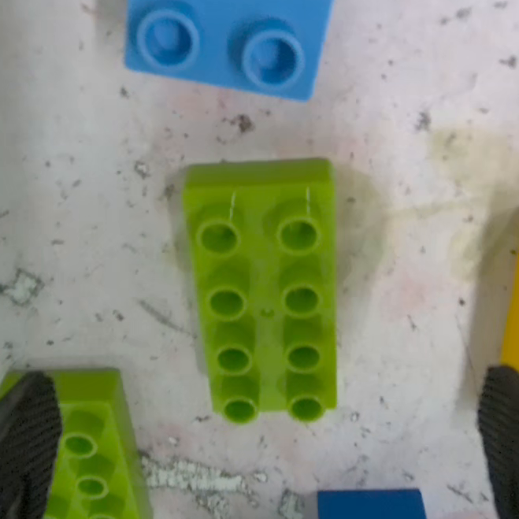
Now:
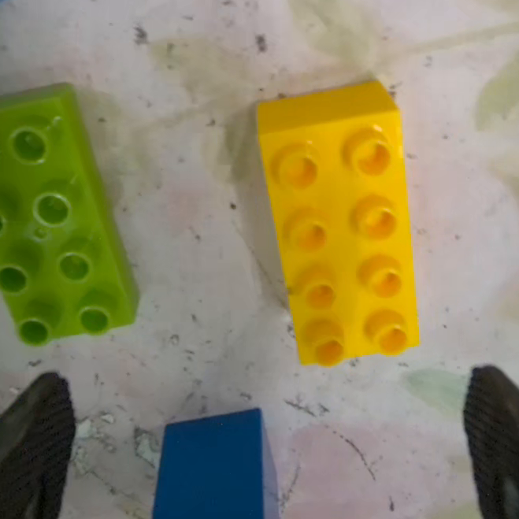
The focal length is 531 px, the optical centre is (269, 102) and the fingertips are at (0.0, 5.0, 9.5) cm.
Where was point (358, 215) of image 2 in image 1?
out of view
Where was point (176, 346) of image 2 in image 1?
[353, 423]
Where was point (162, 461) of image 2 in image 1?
out of view
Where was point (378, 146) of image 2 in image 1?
out of view
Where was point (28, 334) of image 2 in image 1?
[233, 412]
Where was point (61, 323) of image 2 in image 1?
[261, 398]
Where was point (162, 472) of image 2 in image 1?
out of view
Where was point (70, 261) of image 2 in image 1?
[302, 351]
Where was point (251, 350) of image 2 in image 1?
[430, 436]
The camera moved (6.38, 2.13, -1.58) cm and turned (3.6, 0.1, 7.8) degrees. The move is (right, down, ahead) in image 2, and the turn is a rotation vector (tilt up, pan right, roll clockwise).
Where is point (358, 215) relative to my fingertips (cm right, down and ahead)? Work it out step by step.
Match in image 1: out of view, so can't triangulate
Depth by eye ≈ 12.2 cm
Right of the camera ≈ 2.0 cm
Down from the camera ≈ 2.4 cm
From the fingertips = (right, down, depth) - fingertips = (2.0, 2.4, 12.2) - (0.0, 5.0, 9.5) = (2.0, -2.6, 2.7) cm
If I closed now, would that point be between the fingertips? no
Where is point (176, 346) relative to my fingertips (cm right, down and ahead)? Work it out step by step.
Match in image 1: (353, 423)
Lens distortion: small
Without the rotation = (353, 423) rotated by (-3.6, -0.1, -7.8) degrees = (402, 455)
Parallax in x = 402 - 176 = 226 px
Pixels from centre = 402 - 269 = 133 px
Depth = (focal length · move right - pixels from centre · move ahead) / parallax = (531 · 6.38 - 133 · (-1.58)) / 226 = (3387.78 - (-210.14)) / 226 = 3597.92 / 226 = 15.9 cm
Right of the camera ≈ -2.8 cm
Down from the camera ≈ 6.9 cm
From the fingertips = (right, down, depth) - fingertips = (-2.8, 6.9, 15.9) - (0.0, 5.0, 9.5) = (-2.8, 1.9, 6.4) cm
If I closed now, would that point be between the fingertips? no
